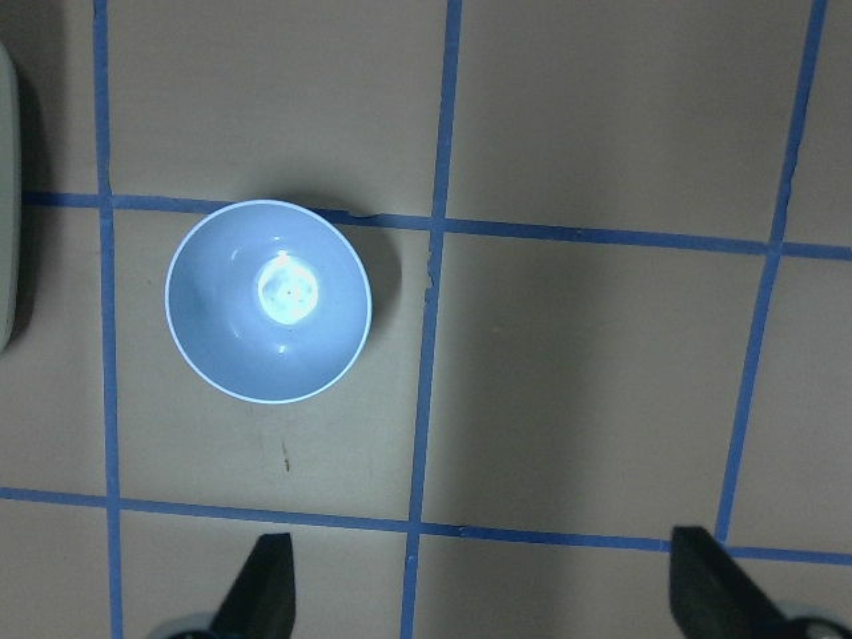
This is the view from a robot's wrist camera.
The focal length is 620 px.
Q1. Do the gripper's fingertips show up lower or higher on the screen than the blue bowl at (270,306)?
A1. lower

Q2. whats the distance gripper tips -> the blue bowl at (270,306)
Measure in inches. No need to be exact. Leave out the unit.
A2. 13

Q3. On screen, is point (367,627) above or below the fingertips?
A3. below

